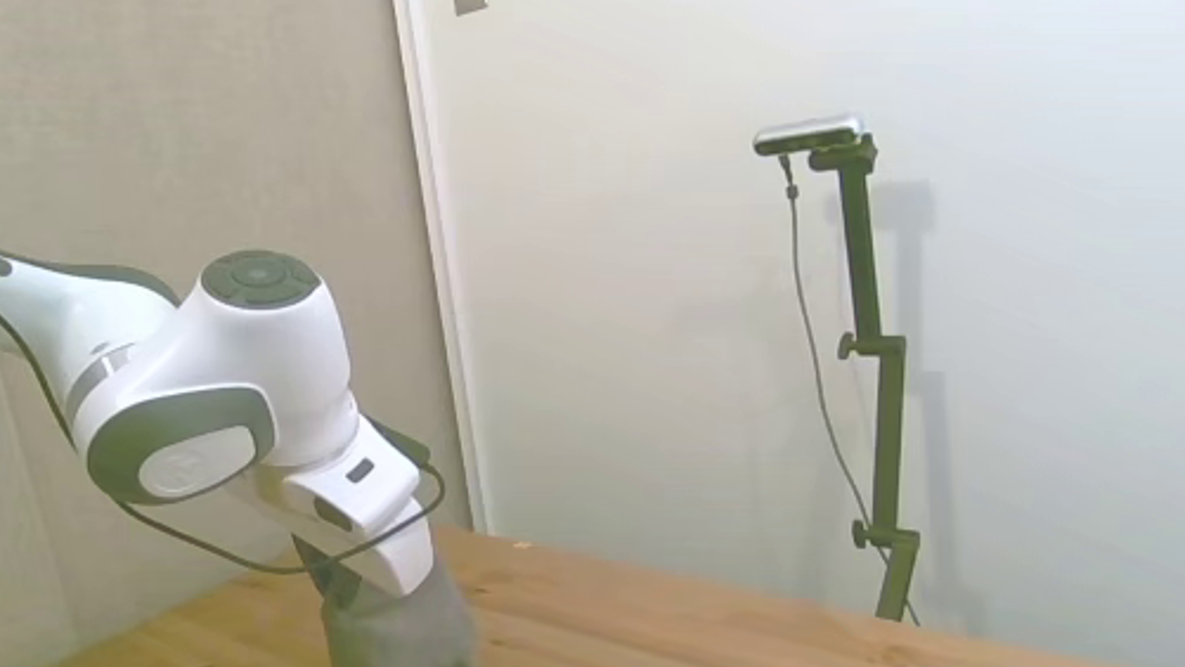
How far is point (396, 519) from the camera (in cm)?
65.9
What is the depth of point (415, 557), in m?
0.678
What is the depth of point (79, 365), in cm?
56.8
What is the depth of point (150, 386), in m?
0.541
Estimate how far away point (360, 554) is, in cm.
69.2
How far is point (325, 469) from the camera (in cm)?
64.0
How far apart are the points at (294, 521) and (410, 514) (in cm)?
11.4
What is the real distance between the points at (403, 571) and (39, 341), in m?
0.285
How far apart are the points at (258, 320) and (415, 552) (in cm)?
21.7
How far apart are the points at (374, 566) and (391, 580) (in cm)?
1.6
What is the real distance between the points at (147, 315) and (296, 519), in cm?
20.2
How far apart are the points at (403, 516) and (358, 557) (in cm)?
6.1
